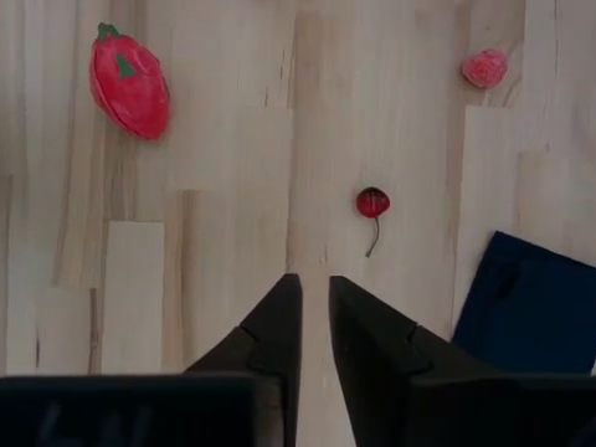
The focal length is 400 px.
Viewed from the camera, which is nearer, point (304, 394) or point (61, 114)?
point (61, 114)

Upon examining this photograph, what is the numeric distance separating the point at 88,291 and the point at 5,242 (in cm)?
7.0

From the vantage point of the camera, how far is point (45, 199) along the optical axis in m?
0.29

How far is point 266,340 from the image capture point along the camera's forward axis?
0.225 feet

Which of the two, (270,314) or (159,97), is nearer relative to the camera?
(270,314)

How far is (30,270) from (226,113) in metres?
0.19

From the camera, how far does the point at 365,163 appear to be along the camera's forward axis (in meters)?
0.32

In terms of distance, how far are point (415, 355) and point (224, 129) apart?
0.876 ft

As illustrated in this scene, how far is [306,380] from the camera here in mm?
319

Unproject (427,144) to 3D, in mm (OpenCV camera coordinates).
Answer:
(103, -63, 326)

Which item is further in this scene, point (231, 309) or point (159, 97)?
point (231, 309)

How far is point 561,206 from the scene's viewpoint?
344mm

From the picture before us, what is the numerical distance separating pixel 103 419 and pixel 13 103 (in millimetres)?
330

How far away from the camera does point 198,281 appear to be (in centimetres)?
30.4

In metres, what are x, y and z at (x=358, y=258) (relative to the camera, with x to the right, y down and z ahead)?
(0.047, 0.028, 0.321)

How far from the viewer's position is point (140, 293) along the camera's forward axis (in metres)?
0.30

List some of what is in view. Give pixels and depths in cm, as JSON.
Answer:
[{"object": "stemmed cherry", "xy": [371, 203], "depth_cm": 30.3}, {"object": "large red strawberry-like fruit", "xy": [128, 85], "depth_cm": 25.1}]

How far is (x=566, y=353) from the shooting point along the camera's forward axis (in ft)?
1.09
